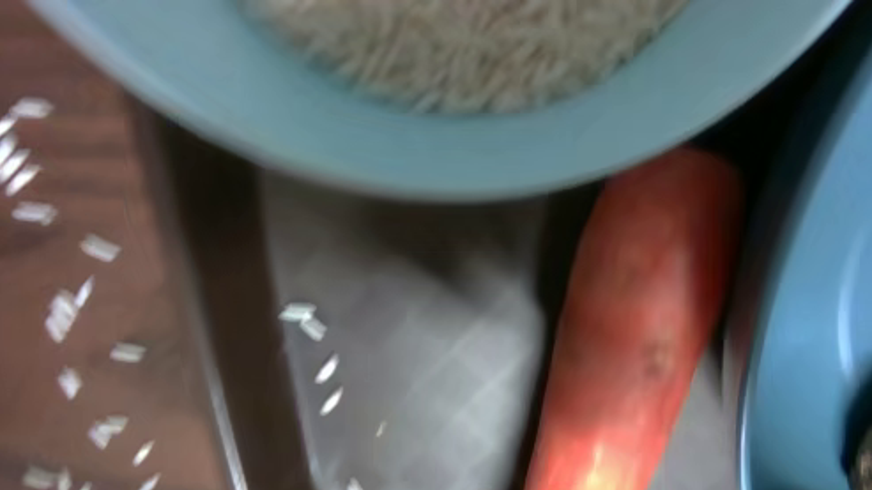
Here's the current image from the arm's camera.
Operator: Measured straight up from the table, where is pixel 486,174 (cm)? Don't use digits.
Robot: Four centimetres.
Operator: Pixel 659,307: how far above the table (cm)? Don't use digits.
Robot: Two centimetres.
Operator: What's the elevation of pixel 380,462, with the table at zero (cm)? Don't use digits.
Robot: Zero centimetres.
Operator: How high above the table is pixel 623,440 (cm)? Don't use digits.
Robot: Two centimetres.
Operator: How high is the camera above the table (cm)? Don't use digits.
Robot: Twelve centimetres.
